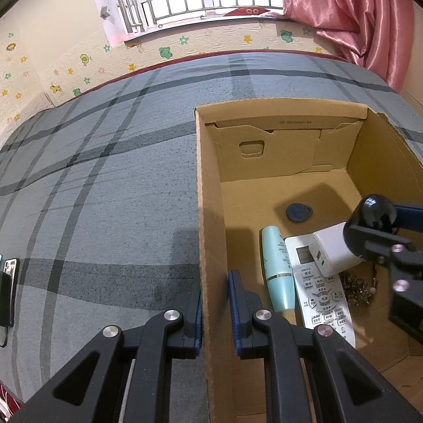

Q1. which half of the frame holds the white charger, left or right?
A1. right

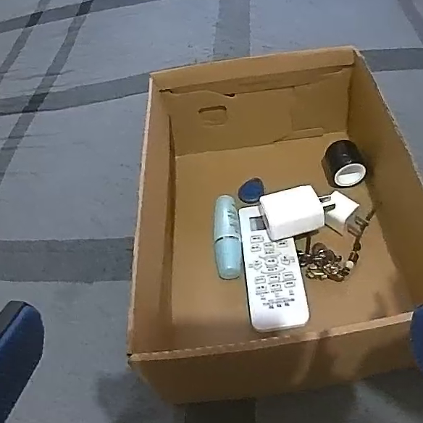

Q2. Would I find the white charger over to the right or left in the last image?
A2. right

